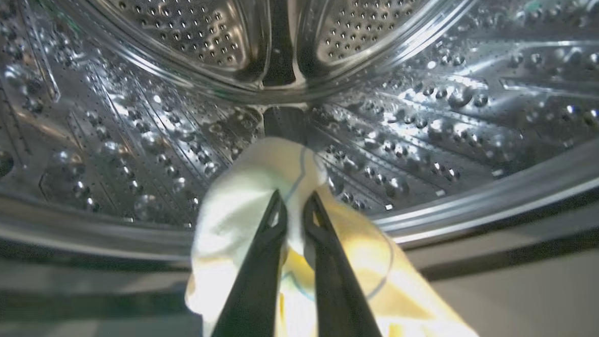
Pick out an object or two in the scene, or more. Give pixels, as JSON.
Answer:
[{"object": "perforated steel drum", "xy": [429, 113]}]

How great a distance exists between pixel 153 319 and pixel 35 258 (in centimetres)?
6.8

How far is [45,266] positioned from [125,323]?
0.050 meters

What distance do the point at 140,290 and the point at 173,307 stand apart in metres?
0.022

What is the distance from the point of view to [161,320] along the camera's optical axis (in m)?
0.142

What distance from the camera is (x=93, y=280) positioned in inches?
5.27

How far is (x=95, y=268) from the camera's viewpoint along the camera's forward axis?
138 mm

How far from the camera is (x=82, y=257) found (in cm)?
13.7

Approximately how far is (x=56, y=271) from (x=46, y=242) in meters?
0.016

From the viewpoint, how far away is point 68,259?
0.427 ft

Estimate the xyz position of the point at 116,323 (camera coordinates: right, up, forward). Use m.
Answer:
(-0.097, -0.082, 0.130)

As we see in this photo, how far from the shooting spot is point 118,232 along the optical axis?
0.155m

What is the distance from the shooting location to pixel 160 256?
16.2 centimetres

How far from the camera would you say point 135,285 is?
0.479ft

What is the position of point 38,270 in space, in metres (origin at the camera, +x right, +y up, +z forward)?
(-0.130, -0.051, 0.118)
